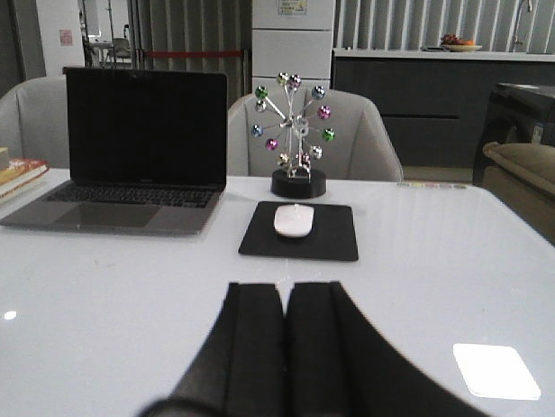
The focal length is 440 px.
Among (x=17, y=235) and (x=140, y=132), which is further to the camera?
(x=140, y=132)

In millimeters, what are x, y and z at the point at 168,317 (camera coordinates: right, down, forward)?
(-116, 115, 475)

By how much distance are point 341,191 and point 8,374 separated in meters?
0.61

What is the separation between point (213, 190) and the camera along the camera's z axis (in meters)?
0.83

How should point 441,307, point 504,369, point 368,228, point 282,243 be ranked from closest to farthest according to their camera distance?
point 504,369
point 441,307
point 282,243
point 368,228

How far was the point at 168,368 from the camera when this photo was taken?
15.94 inches

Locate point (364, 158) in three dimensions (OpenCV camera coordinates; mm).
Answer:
(200, -115, 1019)

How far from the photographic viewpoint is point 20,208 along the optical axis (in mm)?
723

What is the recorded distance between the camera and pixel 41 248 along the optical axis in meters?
0.61

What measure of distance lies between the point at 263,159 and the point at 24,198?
544mm

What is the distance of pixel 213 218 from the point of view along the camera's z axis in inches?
28.60

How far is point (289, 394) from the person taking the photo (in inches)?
3.29

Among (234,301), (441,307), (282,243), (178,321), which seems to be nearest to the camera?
(234,301)

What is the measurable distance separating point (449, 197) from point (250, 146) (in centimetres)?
50.5

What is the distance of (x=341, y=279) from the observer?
1.817 feet

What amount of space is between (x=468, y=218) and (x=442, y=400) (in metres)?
0.74

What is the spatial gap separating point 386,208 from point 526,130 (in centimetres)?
144.5

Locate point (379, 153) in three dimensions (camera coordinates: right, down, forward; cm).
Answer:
(22.8, -12.2, 98.7)

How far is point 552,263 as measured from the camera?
1.986 feet

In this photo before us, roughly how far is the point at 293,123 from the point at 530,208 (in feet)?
3.34

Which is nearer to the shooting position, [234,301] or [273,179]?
[234,301]

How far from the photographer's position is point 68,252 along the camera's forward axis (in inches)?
23.89
